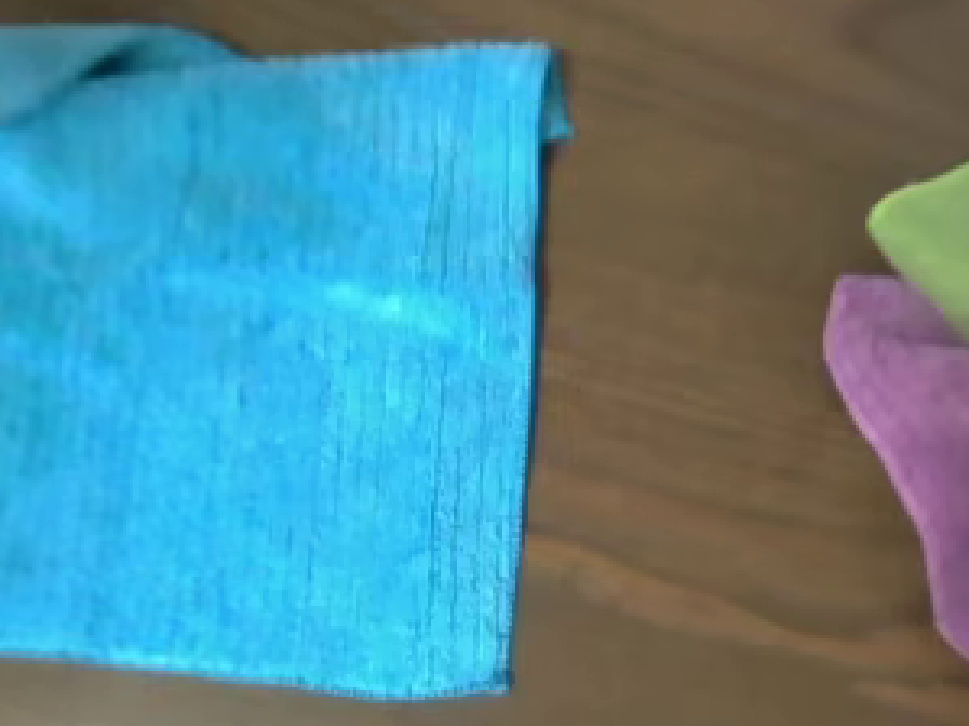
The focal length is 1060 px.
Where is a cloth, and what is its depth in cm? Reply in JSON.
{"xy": [105, 354], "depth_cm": 38.5}
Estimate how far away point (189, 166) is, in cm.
39.7
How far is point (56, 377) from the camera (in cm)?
38.4
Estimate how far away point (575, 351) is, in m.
0.389
